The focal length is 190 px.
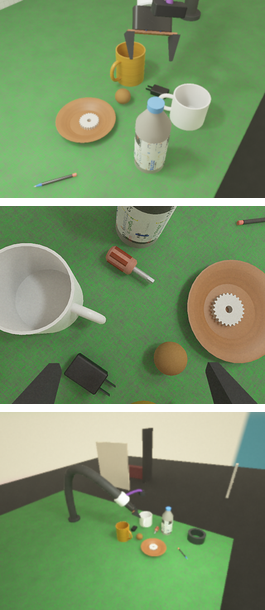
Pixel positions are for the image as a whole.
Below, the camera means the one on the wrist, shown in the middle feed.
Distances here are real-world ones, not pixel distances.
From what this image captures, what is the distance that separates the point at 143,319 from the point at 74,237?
15.3 cm

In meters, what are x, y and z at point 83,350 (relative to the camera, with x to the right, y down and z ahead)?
(-0.066, 0.061, 0.256)

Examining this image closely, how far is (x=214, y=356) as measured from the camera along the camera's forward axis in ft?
0.921

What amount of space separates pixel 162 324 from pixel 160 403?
0.108 meters

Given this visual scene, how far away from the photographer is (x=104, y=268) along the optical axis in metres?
0.274

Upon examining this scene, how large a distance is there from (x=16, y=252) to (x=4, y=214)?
0.380 ft

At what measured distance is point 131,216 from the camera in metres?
0.215

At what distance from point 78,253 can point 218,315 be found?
218mm

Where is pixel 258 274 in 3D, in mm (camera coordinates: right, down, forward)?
(187, -45, 288)

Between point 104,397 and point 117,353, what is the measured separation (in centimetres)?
5.9

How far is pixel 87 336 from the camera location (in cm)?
25.9

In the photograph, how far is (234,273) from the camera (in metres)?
0.289

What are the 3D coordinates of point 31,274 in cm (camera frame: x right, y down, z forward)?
(-13.5, -4.1, 25.5)

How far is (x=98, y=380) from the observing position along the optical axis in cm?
23.7

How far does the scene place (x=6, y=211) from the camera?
10.43 inches

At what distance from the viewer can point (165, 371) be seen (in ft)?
0.770

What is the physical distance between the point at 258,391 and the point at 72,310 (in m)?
0.288

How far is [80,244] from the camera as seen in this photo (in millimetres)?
274
